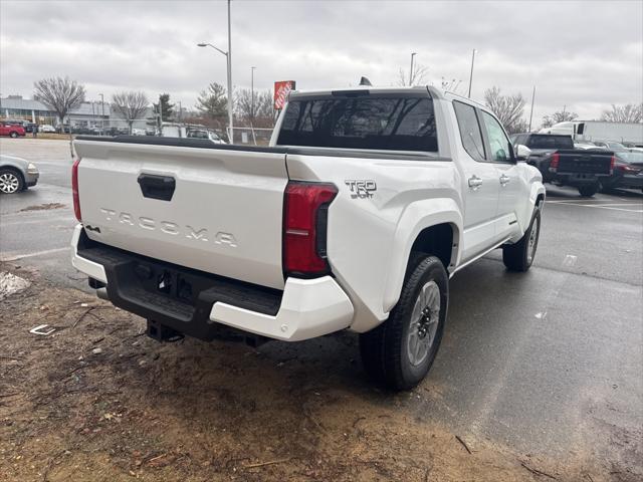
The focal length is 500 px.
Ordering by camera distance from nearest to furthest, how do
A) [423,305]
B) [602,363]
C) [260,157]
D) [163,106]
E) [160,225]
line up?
[260,157] → [160,225] → [423,305] → [602,363] → [163,106]

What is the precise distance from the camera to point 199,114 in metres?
65.4

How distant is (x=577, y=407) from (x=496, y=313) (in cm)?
170

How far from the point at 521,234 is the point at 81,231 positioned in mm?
4653

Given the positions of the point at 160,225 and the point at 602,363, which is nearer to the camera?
the point at 160,225

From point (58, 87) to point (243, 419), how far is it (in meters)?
64.3

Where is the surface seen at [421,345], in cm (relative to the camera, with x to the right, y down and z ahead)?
(68, 71, 339)

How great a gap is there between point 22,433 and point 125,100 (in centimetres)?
7567

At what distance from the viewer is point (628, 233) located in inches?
383

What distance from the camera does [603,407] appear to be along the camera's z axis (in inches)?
129

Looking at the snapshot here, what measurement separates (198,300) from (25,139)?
56967 mm

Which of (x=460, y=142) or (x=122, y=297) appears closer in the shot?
(x=122, y=297)

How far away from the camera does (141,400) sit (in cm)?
307

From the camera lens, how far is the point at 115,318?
4.29 m

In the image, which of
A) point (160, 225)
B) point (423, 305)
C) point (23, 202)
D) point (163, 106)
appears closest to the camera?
point (160, 225)

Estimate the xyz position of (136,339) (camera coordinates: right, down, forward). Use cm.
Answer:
(-145, 77, 392)

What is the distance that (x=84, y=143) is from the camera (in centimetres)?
315

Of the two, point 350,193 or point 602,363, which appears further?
point 602,363

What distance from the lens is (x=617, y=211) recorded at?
12805 millimetres

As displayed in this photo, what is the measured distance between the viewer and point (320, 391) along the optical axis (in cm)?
328

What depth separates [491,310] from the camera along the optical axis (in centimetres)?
499

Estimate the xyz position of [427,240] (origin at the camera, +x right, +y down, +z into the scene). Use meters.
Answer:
(0.77, 0.00, 3.65)

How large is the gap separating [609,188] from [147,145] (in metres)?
18.4
